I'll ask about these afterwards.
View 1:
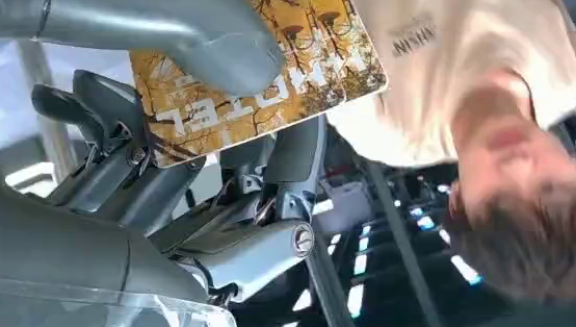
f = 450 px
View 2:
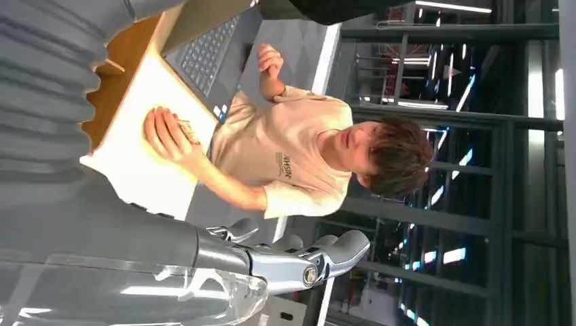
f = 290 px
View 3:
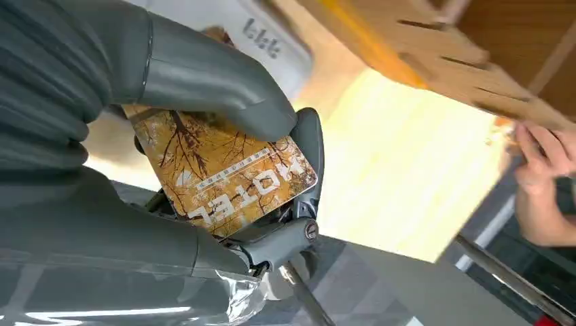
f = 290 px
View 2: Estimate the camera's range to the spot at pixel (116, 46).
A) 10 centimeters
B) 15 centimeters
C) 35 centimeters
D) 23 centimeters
C
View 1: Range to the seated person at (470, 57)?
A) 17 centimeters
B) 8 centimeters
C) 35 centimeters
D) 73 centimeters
D
